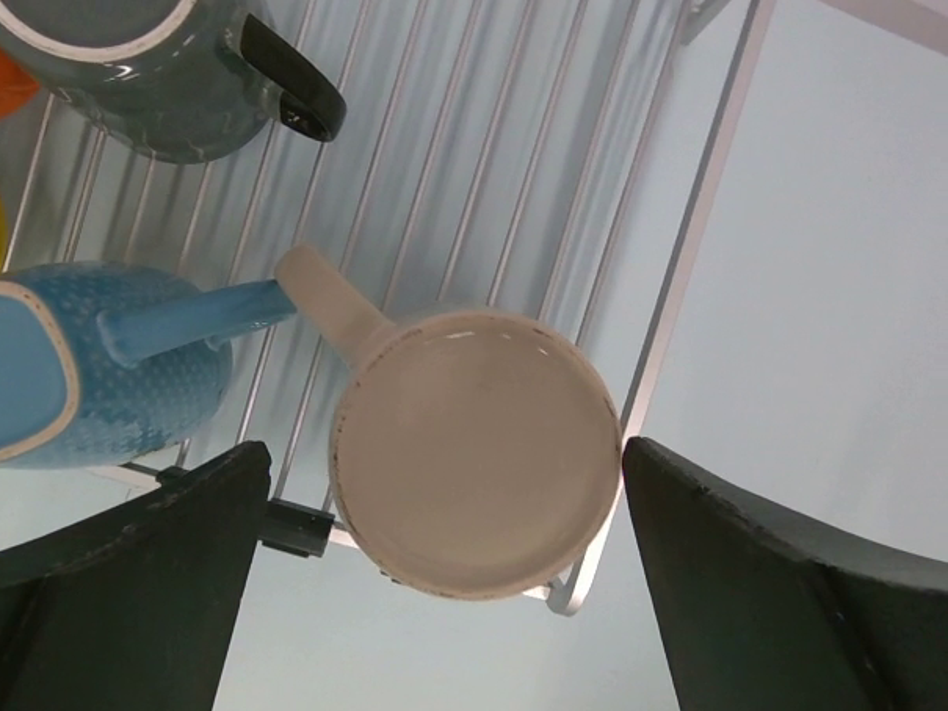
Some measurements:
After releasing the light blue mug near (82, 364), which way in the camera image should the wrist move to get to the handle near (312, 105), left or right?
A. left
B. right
B.
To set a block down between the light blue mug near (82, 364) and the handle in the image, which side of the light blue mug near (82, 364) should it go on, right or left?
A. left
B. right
B.
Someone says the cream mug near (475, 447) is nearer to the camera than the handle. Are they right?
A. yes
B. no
A.
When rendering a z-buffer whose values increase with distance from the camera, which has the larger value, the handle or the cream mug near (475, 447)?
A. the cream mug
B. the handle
B.
